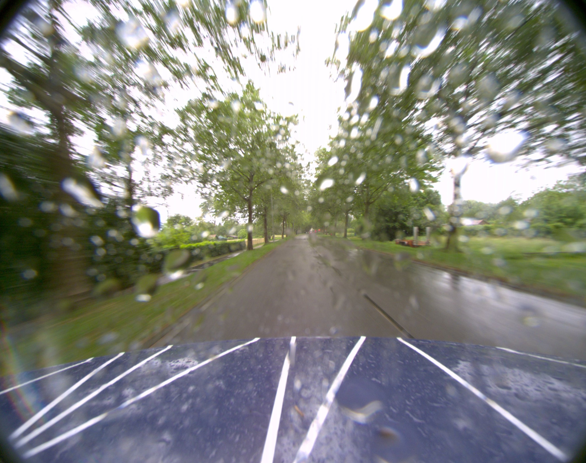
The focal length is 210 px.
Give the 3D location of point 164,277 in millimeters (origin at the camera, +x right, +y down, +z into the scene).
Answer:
(-9442, 3194, 15018)

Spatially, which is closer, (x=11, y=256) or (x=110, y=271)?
(x=11, y=256)

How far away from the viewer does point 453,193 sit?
1127 centimetres

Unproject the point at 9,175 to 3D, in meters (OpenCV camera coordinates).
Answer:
(-7.85, -1.60, 5.67)

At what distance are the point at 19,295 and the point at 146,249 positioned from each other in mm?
6884

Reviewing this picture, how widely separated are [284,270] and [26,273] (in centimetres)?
923

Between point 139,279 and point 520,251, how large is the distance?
2638cm

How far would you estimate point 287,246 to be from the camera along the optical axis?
2344 centimetres

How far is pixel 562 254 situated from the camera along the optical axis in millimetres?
13786

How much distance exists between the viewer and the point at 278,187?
2499 cm

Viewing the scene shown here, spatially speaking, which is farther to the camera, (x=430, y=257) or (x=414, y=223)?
(x=414, y=223)

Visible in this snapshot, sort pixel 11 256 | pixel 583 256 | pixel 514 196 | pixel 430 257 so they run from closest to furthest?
1. pixel 11 256
2. pixel 430 257
3. pixel 583 256
4. pixel 514 196

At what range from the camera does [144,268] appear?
15141mm

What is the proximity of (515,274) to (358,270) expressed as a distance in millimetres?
4531

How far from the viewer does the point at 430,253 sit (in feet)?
38.2

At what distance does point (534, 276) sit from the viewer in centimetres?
560

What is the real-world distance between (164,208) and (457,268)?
19.4 meters

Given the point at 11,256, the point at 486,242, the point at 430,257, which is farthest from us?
the point at 486,242

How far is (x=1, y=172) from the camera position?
5498mm

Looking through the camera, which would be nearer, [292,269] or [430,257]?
[292,269]

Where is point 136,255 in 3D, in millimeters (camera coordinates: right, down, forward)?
(-10243, 1427, 13381)

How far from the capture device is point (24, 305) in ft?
23.3

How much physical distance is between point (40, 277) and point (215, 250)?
1940 cm
